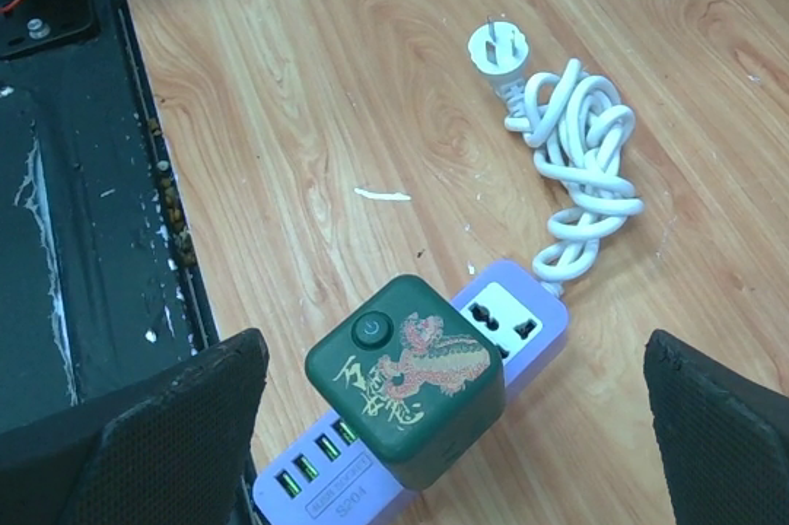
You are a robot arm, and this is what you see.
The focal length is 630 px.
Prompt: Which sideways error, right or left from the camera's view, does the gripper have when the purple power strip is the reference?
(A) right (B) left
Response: A

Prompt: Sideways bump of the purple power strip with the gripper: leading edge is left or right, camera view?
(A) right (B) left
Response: B

